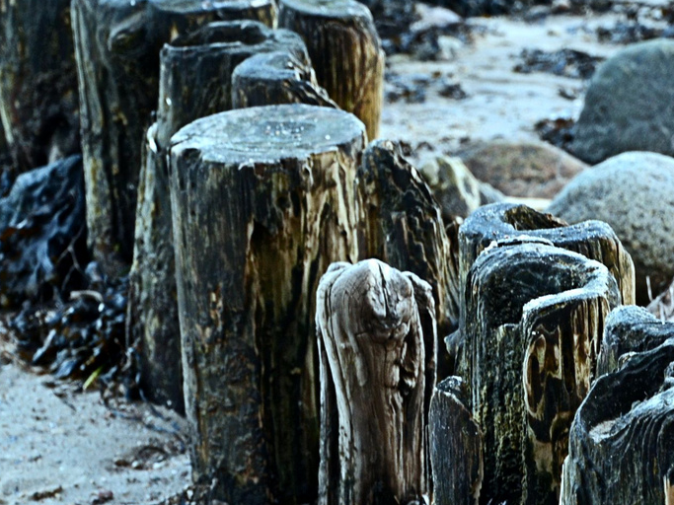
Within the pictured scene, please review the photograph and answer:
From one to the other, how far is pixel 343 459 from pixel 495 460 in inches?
40.7

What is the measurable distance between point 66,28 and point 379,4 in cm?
422

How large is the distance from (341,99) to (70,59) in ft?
5.42

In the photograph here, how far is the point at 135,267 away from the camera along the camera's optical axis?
535 centimetres

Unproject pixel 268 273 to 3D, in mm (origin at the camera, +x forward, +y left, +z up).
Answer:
(4398, 201, -64)

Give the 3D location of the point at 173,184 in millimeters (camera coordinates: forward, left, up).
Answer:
(4544, 498, 204)

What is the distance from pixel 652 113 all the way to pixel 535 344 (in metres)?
4.98

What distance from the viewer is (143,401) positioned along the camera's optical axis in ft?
17.8

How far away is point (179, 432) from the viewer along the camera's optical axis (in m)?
5.16

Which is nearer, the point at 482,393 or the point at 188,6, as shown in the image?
the point at 482,393

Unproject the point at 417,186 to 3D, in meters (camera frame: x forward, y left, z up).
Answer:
(4.48, -0.24, 0.20)

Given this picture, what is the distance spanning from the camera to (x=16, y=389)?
5.63 m

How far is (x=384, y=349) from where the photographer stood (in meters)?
3.88

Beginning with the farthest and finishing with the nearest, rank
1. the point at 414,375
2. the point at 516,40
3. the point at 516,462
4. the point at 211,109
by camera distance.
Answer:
1. the point at 516,40
2. the point at 211,109
3. the point at 414,375
4. the point at 516,462

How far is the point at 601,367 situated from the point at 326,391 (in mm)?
1461

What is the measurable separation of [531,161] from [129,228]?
2.23 m

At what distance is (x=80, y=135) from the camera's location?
266 inches

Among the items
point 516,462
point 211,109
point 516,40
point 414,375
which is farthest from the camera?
point 516,40

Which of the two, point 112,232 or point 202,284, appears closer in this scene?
point 202,284

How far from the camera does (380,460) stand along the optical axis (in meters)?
3.94

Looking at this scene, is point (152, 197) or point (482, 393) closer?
point (482, 393)

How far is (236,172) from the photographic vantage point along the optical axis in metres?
4.29

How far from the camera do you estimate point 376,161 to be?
4.46 metres
